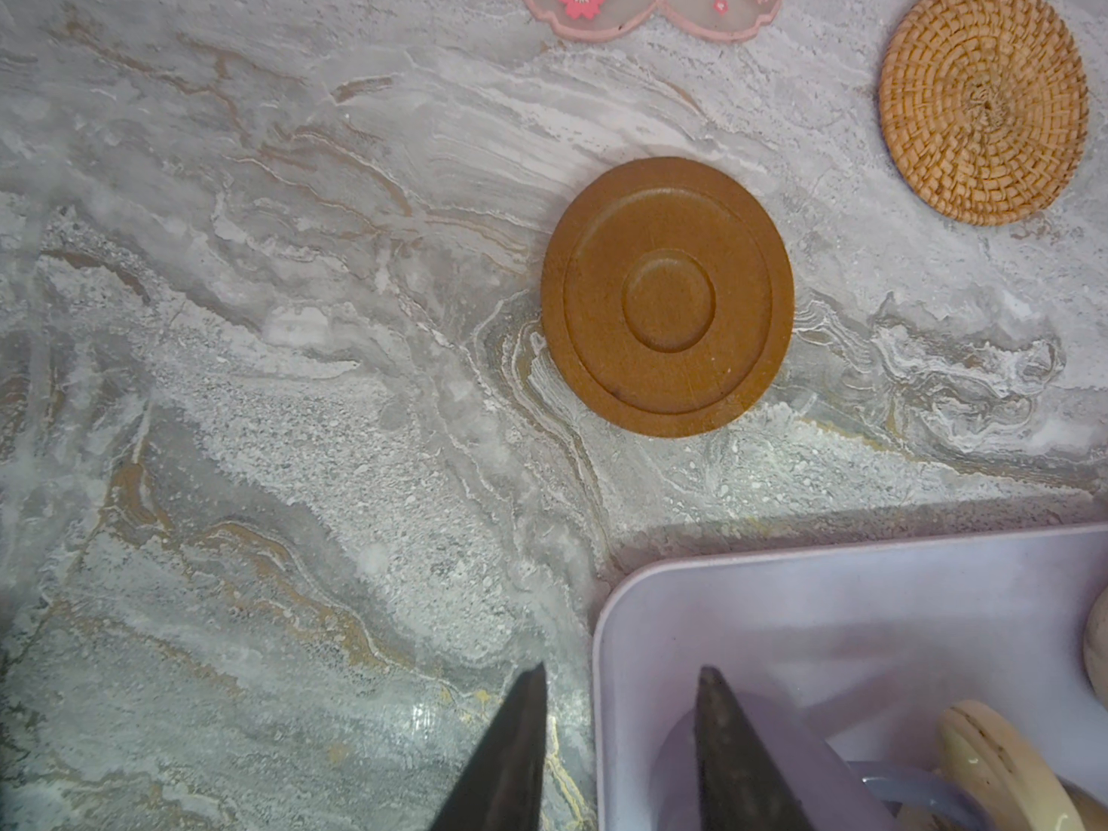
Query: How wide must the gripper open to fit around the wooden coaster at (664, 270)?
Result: Best guess: 10.7 cm.
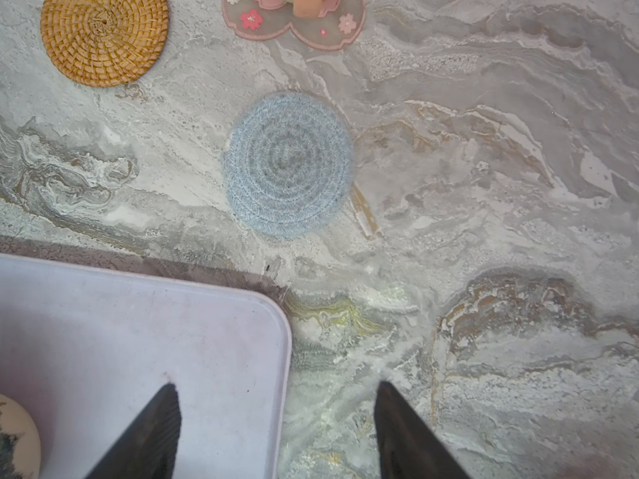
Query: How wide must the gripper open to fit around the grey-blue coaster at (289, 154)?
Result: Best guess: 10.1 cm.
